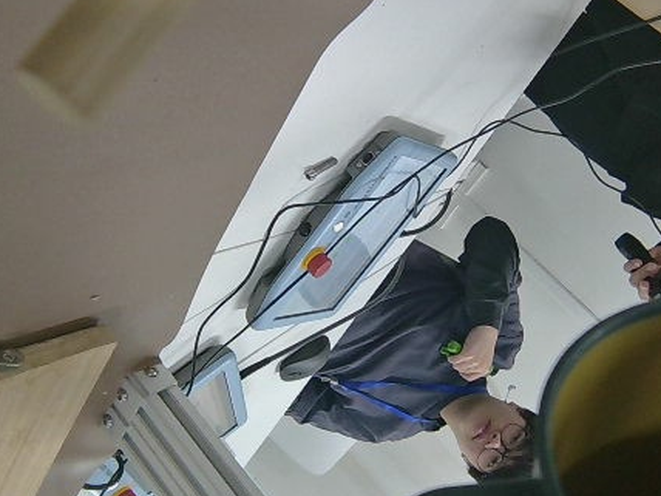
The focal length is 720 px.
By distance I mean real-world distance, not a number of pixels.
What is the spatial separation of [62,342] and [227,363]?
494 mm

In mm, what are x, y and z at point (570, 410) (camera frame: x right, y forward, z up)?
(50, 147, -34)

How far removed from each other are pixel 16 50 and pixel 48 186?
8.0 centimetres

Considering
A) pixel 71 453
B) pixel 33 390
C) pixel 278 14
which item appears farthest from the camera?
pixel 71 453

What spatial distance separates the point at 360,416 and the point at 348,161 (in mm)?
935

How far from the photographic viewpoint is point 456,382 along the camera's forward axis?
5.054 feet

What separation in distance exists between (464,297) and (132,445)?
1.065m

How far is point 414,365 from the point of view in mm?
1516

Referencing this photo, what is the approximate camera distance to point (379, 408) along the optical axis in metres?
1.573

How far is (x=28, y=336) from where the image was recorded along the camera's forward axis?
404 mm

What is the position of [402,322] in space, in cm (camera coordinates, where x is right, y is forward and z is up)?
(14.9, 148.7, -15.4)

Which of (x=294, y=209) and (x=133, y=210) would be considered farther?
(x=294, y=209)

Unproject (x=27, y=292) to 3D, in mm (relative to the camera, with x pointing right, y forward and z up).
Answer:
(-154, 371, -23)

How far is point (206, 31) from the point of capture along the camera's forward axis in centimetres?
32.3

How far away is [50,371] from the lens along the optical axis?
0.417m

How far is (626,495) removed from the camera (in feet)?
0.532

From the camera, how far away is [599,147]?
4.129ft

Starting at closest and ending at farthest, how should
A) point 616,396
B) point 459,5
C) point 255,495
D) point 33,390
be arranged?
point 616,396, point 33,390, point 255,495, point 459,5

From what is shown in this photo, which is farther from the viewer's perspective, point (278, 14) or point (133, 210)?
point (133, 210)

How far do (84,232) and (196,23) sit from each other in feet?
0.406

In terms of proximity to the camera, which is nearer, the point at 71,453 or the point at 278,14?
the point at 278,14

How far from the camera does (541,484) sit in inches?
4.72

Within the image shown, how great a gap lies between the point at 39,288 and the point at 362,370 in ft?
3.880
